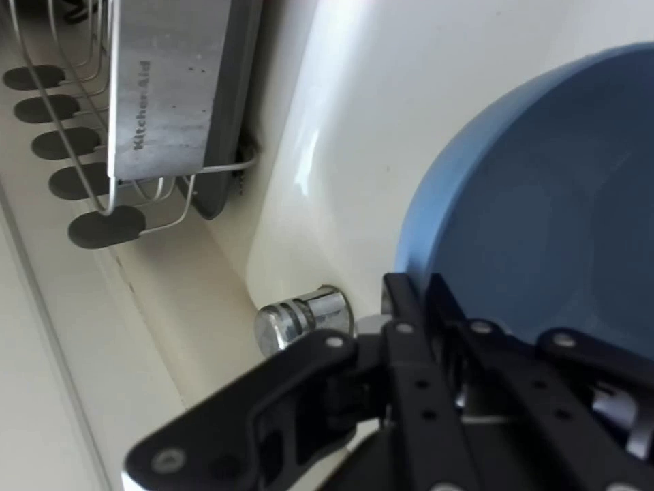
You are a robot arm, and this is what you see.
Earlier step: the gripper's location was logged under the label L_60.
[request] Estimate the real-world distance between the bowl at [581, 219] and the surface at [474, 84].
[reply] 17.6 cm
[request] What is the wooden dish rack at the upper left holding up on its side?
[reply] The rack is not wooden; it is made of metal wire with a metal panel and dark grey tabs.
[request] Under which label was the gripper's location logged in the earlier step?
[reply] The gripper's location was logged under the label L_60.
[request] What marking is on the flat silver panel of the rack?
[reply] The panel is marked with the brand name KitchenAid.
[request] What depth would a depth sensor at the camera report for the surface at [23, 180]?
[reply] 53.4 cm
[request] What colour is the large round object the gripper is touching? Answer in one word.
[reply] Blue
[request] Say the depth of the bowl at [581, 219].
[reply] 23.7 cm
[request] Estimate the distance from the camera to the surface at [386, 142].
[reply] 35.8 cm
